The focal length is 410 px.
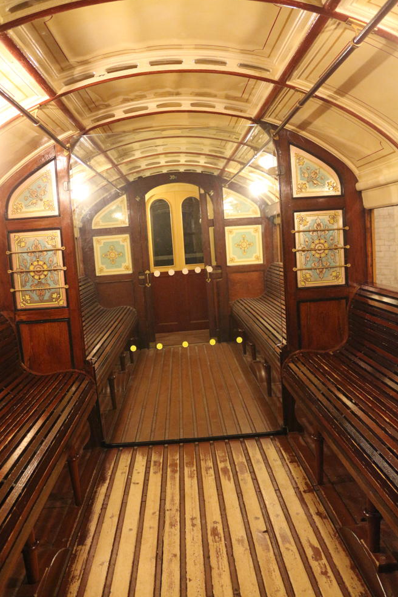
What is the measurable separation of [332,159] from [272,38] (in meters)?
1.63

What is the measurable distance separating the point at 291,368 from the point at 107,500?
1.97 m

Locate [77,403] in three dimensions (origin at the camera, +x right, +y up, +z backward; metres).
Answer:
(-1.00, -0.87, -3.41)

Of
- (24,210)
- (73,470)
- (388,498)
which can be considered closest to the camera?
(388,498)

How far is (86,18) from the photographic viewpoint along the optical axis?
91.2 inches

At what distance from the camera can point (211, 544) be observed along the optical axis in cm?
270

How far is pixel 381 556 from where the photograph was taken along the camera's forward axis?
2350 mm

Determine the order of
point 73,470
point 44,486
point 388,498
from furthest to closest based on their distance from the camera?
point 73,470 → point 44,486 → point 388,498

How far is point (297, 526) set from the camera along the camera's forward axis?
2819mm

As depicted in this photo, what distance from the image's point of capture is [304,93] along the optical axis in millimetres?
3205

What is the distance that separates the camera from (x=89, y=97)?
3374 millimetres

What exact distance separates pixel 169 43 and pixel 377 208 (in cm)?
242

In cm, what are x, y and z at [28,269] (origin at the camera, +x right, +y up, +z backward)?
(-161, 27, -388)

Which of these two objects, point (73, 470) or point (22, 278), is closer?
point (73, 470)

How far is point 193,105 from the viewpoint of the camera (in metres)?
3.96

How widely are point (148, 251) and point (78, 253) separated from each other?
2057 mm

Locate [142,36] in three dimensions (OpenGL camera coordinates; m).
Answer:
(-0.36, 1.65, -2.59)

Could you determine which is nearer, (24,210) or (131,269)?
(24,210)

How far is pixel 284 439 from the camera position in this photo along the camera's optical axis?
4.02 metres

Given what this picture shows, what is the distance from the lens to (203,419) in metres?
4.42

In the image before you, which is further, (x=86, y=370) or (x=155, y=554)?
(x=86, y=370)

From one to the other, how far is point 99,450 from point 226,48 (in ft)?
11.7

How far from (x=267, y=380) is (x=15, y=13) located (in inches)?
157
